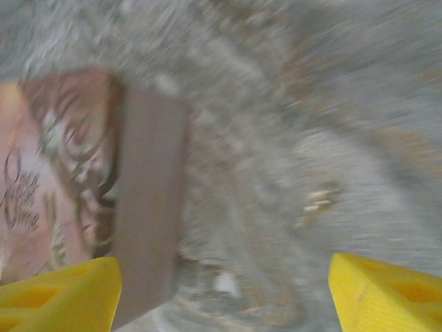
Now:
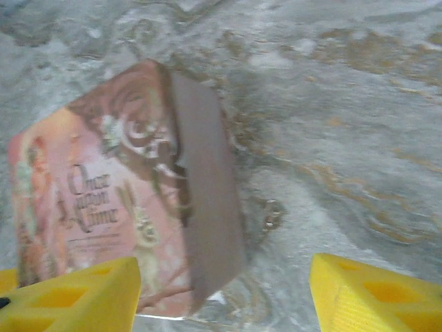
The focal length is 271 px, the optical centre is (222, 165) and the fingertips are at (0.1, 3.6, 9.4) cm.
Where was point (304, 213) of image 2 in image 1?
[369, 194]
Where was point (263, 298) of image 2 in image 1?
[293, 297]
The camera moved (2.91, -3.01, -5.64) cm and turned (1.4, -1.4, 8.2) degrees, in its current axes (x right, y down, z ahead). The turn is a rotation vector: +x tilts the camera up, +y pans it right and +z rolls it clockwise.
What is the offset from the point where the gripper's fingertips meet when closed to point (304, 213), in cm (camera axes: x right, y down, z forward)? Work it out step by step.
Match in image 1: (369, 194)
Lens distortion: small
Without the rotation = (369, 194) rotated by (-1.4, 1.4, -8.2) degrees = (381, 179)
Parallax in x = 381 - 304 = 77 px
Pixels from centre = 381 - 222 = 159 px
Depth = (focal length · move right - pixels from centre · move ahead) / parallax = (271 · 2.91 - 159 · (-5.64)) / 77 = (788.61 - (-896.76)) / 77 = 1685.37 / 77 = 21.9 cm
Right of the camera = (x - centre x) · depth / focal length = (304 - 222) · 21.9 / 271 = 6.6 cm
Down from the camera = (y - centre y) · depth / focal length = (213 - 165) · 21.9 / 271 = 3.9 cm
From the fingertips = (right, down, depth) - fingertips = (6.6, 3.9, 21.9) - (0.1, 3.6, 9.4) = (6.5, 0.3, 12.5) cm
Between the fingers? no
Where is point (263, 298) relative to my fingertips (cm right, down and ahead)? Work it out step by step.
Match in image 1: (293, 297)
Lens distortion: small
Without the rotation = (293, 297) rotated by (-1.4, 1.4, -8.2) degrees = (320, 294)
Parallax in x = 320 - 263 = 57 px
Pixels from centre = 320 - 222 = 98 px
Depth = (focal length · move right - pixels from centre · move ahead) / parallax = (271 · 2.91 - 98 · (-5.64)) / 57 = (788.61 - (-552.72)) / 57 = 1341.33 / 57 = 23.5 cm
Right of the camera = (x - centre x) · depth / focal length = (263 - 222) · 23.5 / 271 = 3.6 cm
Down from the camera = (y - centre y) · depth / focal length = (298 - 165) · 23.5 / 271 = 11.5 cm
From the fingertips = (right, down, depth) - fingertips = (3.6, 11.5, 23.5) - (0.1, 3.6, 9.4) = (3.5, 7.9, 14.1) cm
Between the fingers? no
